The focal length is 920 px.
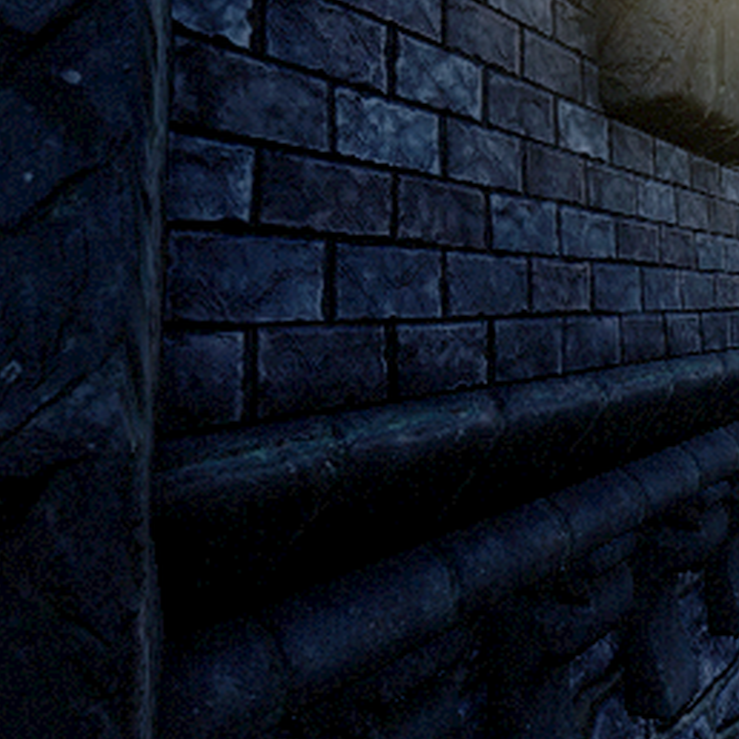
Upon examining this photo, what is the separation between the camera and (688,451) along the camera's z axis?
3.45 meters

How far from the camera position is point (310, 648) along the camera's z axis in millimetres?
1803

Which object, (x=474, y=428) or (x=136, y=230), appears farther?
(x=474, y=428)

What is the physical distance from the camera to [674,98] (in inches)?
98.6

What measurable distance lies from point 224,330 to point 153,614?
0.40 meters

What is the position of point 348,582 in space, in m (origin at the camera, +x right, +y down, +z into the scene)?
(-0.03, 0.39, 1.97)

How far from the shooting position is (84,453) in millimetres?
1223

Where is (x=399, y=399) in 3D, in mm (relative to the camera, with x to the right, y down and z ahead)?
(67, 46, 1871)

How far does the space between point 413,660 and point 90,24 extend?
4.80 feet

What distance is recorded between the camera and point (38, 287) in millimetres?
1196

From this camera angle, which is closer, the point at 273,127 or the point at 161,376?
the point at 161,376

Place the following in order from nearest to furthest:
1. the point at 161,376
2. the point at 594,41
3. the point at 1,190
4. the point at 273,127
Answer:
the point at 1,190 < the point at 161,376 < the point at 273,127 < the point at 594,41

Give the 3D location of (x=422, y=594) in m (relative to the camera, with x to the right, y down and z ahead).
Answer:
(0.13, 0.44, 2.06)

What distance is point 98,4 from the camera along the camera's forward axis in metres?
1.18

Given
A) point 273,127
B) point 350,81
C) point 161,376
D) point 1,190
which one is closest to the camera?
point 1,190

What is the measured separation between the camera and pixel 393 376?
1.85 metres

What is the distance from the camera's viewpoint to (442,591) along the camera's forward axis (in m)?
2.11

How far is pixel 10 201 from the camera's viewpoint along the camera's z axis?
46.7 inches

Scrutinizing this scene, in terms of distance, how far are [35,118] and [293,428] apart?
650 mm

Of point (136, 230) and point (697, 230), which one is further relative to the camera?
point (697, 230)

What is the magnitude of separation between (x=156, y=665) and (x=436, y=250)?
91 centimetres

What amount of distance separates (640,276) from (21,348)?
2.10m

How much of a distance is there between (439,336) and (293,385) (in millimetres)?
442
